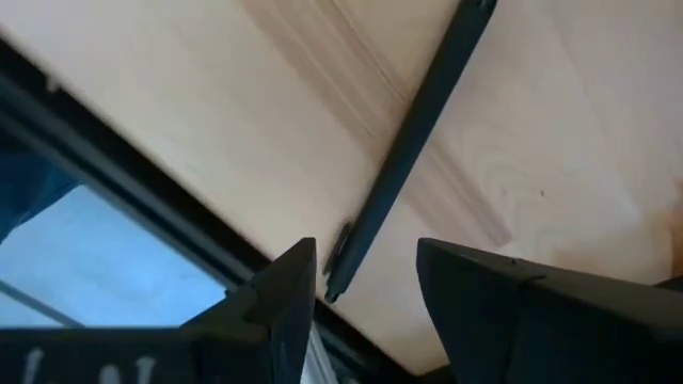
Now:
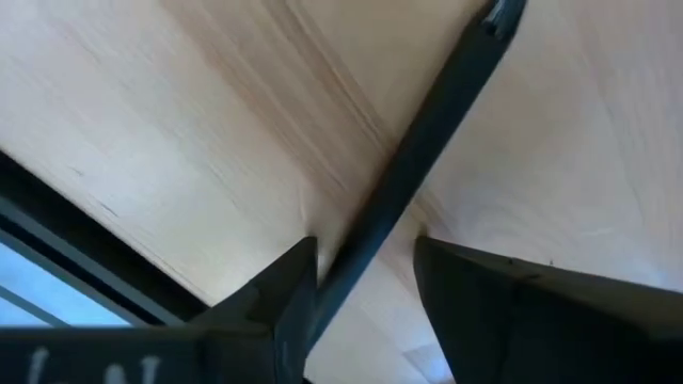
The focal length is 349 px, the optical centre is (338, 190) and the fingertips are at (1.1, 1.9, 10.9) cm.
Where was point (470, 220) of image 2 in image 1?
[473, 156]
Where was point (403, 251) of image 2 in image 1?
[422, 184]
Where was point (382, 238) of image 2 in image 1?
[403, 179]
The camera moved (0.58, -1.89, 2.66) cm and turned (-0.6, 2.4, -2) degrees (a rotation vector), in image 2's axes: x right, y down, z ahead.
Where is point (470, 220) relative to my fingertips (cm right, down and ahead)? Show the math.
In image 1: (473, 156)
Lens distortion: small
Corrected for the turn = (473, 156) rotated by (0.6, -2.4, 2) degrees = (458, 157)
Disparity in y = 157 - 220 = -63 px
Pixels from centre = 157 - 190 = -33 px
Depth = (focal length × move down - pixels from centre × move ahead) / disparity = (349 × (-1.89) - (-33) × 2.66) / (-63) = (-659.61 - (-87.78)) / (-63) = -571.83 / (-63) = 9.1 cm
Right of the camera = (x - centre x) × depth / focal length = (470 - 338) × 9.1 / 349 = 3.4 cm
Down from the camera = (y - centre y) × depth / focal length = (220 - 190) × 9.1 / 349 = 0.8 cm
Offset = (right, down, depth) - fingertips = (3.4, 0.8, 9.1) - (1.1, 1.9, 10.9) = (2.3, -1.1, -1.8) cm
Is that point where the fingertips would close? maybe
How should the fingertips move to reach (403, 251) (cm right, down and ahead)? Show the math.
In image 1: (422, 184)
Lens distortion: small
Corrected for the turn = (422, 184) rotated by (0.6, -2.4, 2) degrees = (407, 183)
Disparity in y = 183 - 251 = -68 px
Pixels from centre = 183 - 190 = -7 px
Depth = (focal length × move down - pixels from centre × move ahead) / disparity = (349 × (-1.89) - (-7) × 2.66) / (-68) = (-659.61 - (-18.62)) / (-68) = -640.99 / (-68) = 9.4 cm
Right of the camera = (x - centre x) × depth / focal length = (403 - 338) × 9.4 / 349 = 1.8 cm
Down from the camera = (y - centre y) × depth / focal length = (251 - 190) × 9.4 / 349 = 1.6 cm
Offset = (right, down, depth) - fingertips = (1.8, 1.6, 9.4) - (1.1, 1.9, 10.9) = (0.7, -0.3, -1.5) cm
Is that point where the fingertips would close? yes
